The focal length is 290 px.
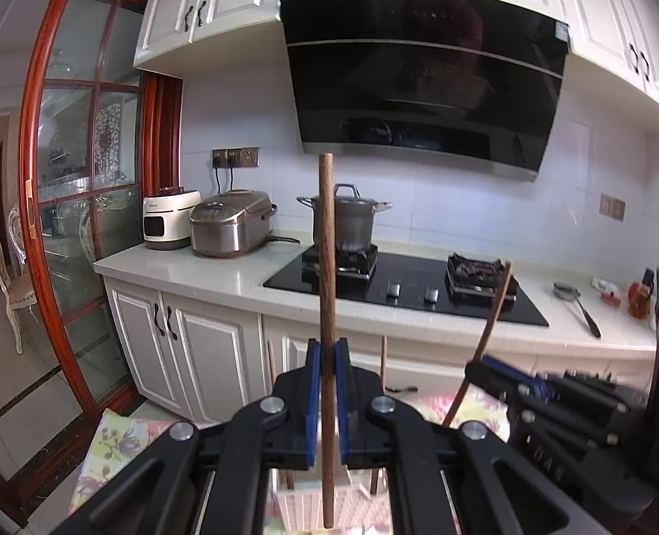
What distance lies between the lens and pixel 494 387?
0.140 m

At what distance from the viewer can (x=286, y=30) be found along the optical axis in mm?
703

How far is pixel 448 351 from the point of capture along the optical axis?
2.117 feet

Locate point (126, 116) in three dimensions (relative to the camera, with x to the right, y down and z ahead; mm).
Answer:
(-984, -746, 1038)

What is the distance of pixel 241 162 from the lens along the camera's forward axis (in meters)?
1.235

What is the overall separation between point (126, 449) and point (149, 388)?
0.938 meters

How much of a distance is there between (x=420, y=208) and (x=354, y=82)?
0.549 m

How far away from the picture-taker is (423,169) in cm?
106.1

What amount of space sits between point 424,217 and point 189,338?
975 mm

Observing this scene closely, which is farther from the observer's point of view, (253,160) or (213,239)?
(253,160)

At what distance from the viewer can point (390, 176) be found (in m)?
1.105

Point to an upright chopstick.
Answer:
[327, 267]

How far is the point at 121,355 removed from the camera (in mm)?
1241

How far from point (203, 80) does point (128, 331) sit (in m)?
1.225

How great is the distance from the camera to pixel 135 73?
972mm

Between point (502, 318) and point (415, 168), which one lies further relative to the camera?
point (415, 168)

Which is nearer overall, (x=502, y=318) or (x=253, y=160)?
(x=502, y=318)

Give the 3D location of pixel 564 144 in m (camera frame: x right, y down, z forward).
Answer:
(0.974, -0.522, 0.847)
